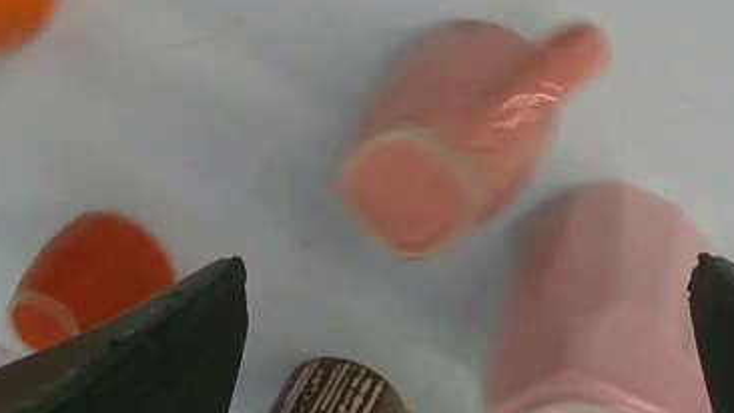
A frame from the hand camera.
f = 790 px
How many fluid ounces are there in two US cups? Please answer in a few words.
16 fluid ounces
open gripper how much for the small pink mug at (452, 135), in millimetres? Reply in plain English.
Close to 58 millimetres.
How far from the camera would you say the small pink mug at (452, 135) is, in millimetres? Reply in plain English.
The depth is 233 millimetres.
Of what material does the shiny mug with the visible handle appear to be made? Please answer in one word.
Ceramic
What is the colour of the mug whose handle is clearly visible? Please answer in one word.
Pink
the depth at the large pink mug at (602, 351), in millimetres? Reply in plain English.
Roughly 232 millimetres.
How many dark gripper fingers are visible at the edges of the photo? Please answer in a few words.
Two gripper fingers
